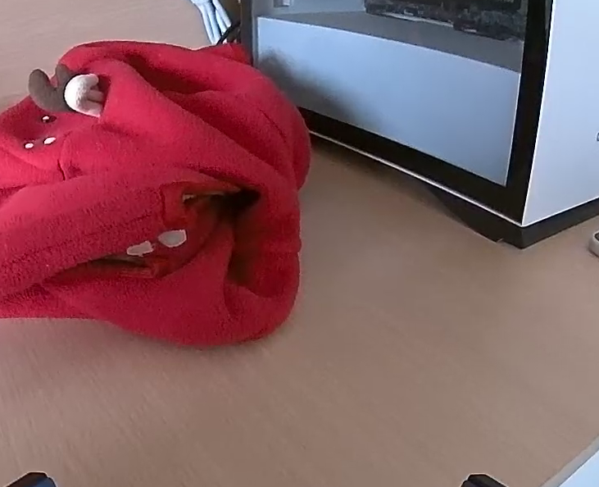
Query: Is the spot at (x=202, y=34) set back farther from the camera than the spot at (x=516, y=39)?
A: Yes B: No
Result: A
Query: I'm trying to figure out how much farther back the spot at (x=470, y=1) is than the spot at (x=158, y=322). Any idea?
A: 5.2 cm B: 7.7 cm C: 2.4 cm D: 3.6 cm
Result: B
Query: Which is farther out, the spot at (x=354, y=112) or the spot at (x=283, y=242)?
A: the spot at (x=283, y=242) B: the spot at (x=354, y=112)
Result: B
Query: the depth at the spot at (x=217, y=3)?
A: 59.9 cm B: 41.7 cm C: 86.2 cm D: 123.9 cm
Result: A
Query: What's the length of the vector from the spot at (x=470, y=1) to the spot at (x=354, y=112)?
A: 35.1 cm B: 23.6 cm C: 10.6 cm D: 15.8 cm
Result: D
